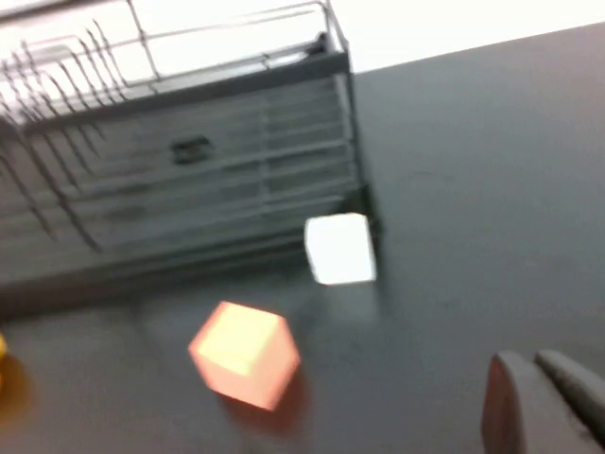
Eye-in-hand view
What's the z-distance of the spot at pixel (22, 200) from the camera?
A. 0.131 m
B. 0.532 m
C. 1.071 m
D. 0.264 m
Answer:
B
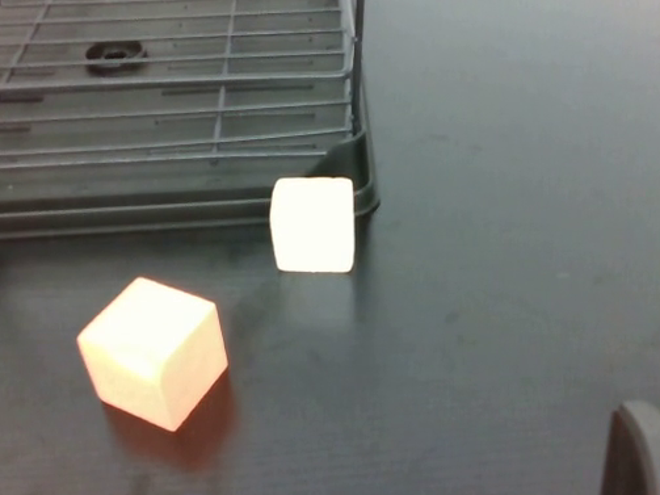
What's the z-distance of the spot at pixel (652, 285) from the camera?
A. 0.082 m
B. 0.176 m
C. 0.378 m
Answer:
C
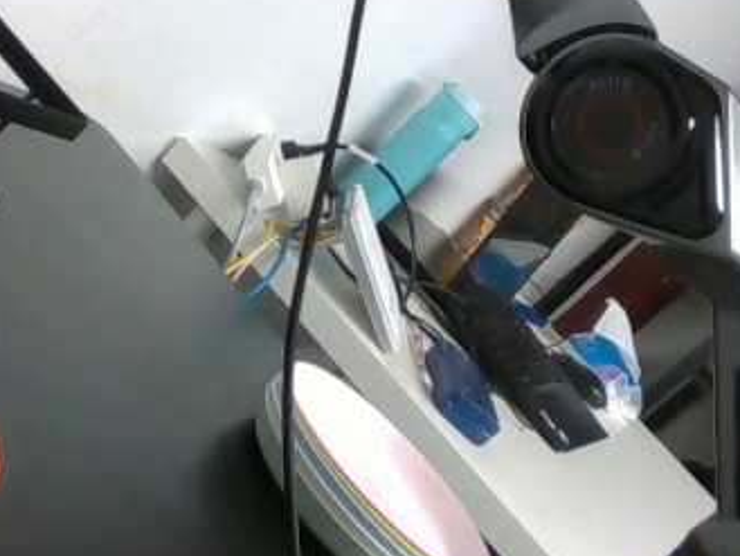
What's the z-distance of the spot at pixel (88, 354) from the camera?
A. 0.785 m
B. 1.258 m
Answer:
A
